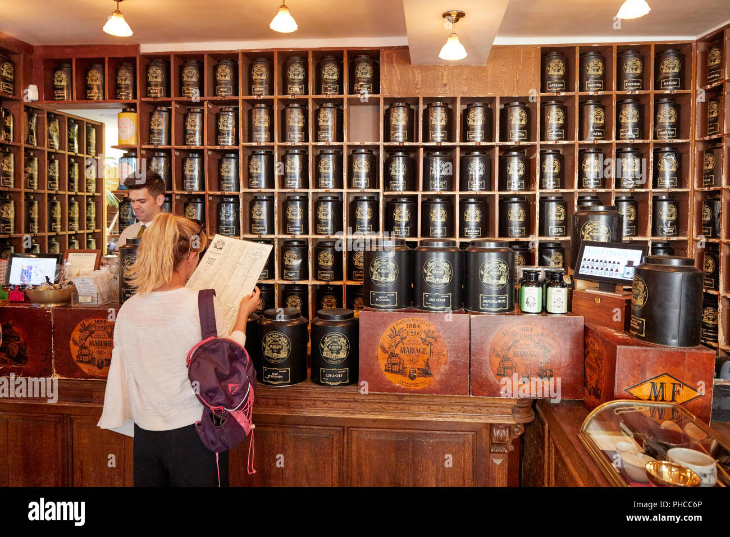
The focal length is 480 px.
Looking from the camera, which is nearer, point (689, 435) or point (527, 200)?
point (689, 435)

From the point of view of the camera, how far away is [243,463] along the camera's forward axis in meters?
1.74

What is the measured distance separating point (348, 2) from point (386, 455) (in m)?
2.49

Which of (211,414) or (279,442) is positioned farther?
(279,442)

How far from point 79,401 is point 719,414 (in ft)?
7.16

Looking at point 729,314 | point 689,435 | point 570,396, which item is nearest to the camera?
point 689,435

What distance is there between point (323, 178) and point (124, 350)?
84.7 inches

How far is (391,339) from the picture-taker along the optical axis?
1.59 m

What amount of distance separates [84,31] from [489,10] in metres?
2.76

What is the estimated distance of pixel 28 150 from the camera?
12.2ft

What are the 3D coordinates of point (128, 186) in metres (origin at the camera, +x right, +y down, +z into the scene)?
(-1.24, -0.43, 2.54)

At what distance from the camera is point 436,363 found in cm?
158

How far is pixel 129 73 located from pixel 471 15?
8.24 ft

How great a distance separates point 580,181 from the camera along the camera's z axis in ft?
10.8

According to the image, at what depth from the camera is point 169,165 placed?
350 centimetres

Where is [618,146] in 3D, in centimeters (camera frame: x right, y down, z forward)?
(173, -83, 328)

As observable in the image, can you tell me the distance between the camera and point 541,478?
1.61 meters

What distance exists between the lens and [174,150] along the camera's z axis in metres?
3.46

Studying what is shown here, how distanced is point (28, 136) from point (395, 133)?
277cm

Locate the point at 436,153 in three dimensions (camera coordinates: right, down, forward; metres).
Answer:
(0.49, -0.79, 3.29)

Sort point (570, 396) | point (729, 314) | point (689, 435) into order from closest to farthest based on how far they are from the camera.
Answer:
point (689, 435), point (570, 396), point (729, 314)

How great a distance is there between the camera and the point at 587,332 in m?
1.55
